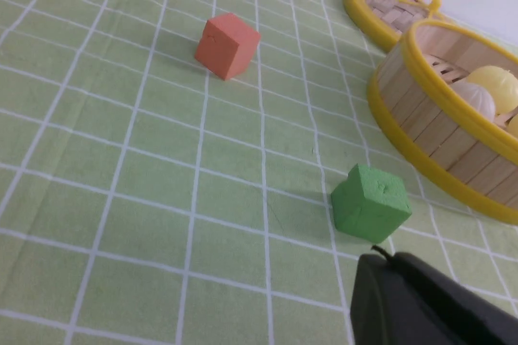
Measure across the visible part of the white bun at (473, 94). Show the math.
True span ≈ 4.0 cm
Opposite edges: (458, 81), (495, 112)
Span in the image = sqrt((495 - 458)^2 + (112 - 81)^2) = 48 px
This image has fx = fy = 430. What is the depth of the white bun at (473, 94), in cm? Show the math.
Distance from the camera = focal length * true span / span in the image = 430 * 4.0 / 48 = 35.8 cm
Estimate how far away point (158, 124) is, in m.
0.285
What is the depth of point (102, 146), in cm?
25.3
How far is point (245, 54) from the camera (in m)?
0.350
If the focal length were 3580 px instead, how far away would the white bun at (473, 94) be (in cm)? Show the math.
Distance from the camera = focal length * true span / span in the image = 3580 * 4.0 / 48 = 298.3 cm
